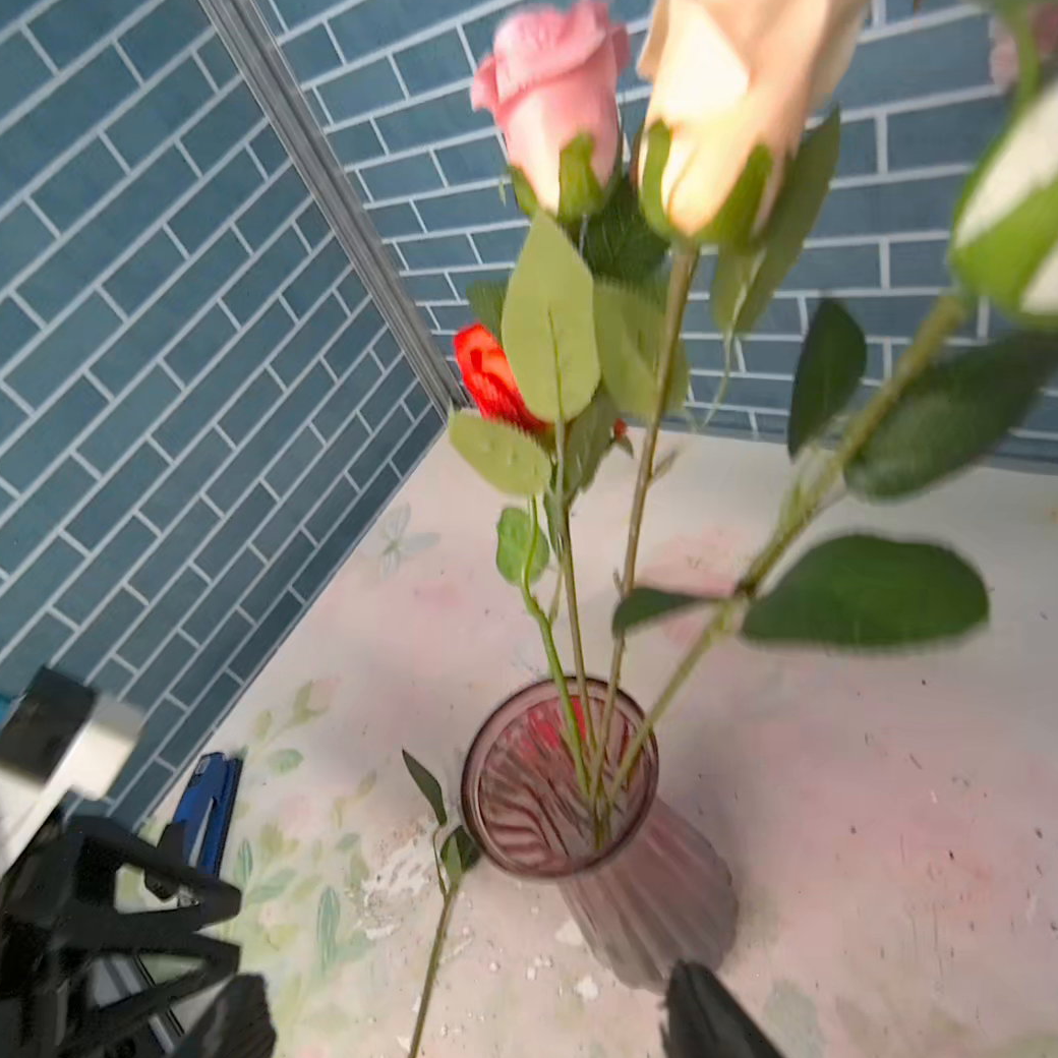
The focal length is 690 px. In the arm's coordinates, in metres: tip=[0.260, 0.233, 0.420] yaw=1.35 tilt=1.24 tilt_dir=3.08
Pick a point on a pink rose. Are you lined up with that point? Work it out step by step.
Pink rose: at (546, 82)
Spot straight below the gripper: below the image
Offset right in the image ≈ 0.050 m
Offset up in the image ≈ 0.240 m
Image right, in the arm's axes = (cos(yaw), sin(yaw)) = (cos(1.35), sin(1.35)) = (0.219, 0.976)
Image up, in the arm's axes = (-sin(yaw), cos(yaw)) = (-0.976, 0.219)
Move = offset right × image right + offset up × image up = 0.050 × (0.219, 0.976) + 0.240 × (-0.976, 0.219) = (-0.223, 0.101) m
New position = tip + move = (0.260, 0.233) + (-0.223, 0.101) = (0.037, 0.334) m
Length of the move = √((-0.223)² + 0.101²) = 0.245 m
Lined up (within 0.02 m)? 0.245 ≥ 0.02, so no
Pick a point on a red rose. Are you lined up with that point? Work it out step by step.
Red rose: at (478, 354)
Spot straight below the gripper: below the image
Offset right in the image ≈ -0.009 m
Offset up in the image ≈ 0.256 m
Image right, in the arm's axes = (cos(yaw), sin(yaw)) = (cos(1.35), sin(1.35)) = (0.219, 0.976)
Image up, in the arm's axes = (-sin(yaw), cos(yaw)) = (-0.976, 0.219)
Move = offset right × image right + offset up × image up = -0.009 × (0.219, 0.976) + 0.256 × (-0.976, 0.219) = (-0.252, 0.047) m
New position = tip + move = (0.260, 0.233) + (-0.252, 0.047) = (0.008, 0.280) m
Length of the move = √((-0.252)² + 0.047²) = 0.256 m
Lined up (within 0.02 m)? 0.256 ≥ 0.02, so no
